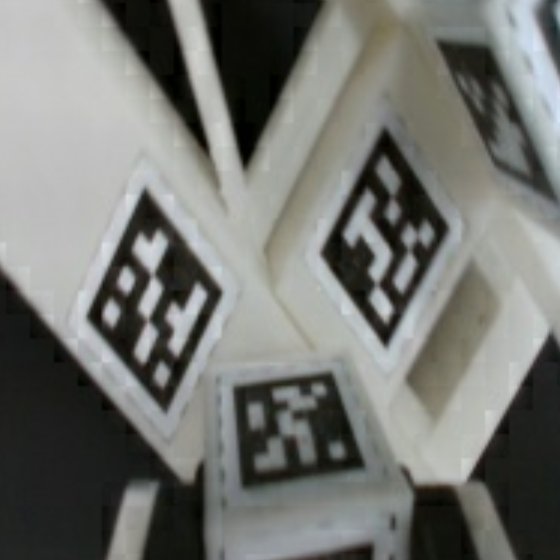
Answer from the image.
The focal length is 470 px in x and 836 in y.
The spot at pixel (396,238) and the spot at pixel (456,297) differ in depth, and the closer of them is the spot at pixel (396,238).
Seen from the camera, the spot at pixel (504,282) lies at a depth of 7.4 in.
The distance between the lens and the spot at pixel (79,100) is 3.5 in.
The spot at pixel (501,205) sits 4.0 in from the camera.
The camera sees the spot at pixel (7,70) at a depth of 3.4 in.
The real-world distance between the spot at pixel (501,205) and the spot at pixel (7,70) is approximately 3.9 in.
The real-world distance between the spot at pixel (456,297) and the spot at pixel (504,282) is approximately 1.1 in.
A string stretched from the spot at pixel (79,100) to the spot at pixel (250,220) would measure 1.5 in.
